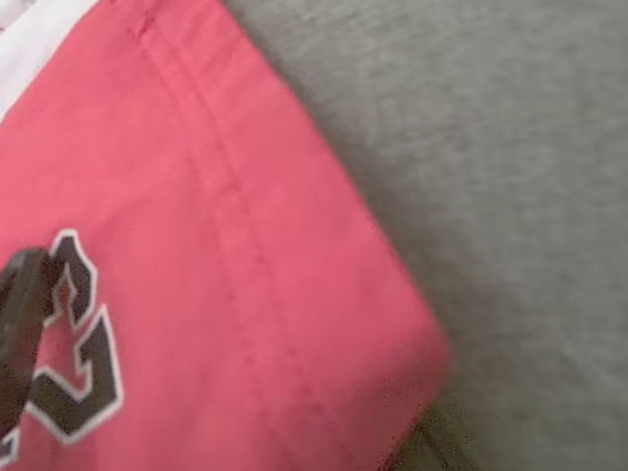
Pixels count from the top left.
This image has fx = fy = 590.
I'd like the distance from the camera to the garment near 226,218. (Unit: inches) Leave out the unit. 3
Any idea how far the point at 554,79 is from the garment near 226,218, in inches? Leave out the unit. 2
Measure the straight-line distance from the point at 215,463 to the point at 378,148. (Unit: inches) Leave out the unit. 2
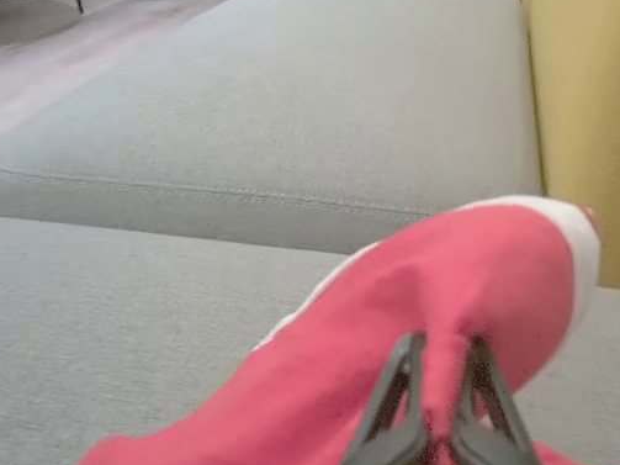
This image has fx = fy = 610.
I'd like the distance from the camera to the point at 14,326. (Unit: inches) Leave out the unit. 14
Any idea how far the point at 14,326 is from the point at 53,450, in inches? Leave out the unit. 4
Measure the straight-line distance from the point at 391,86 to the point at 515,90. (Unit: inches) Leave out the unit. 7
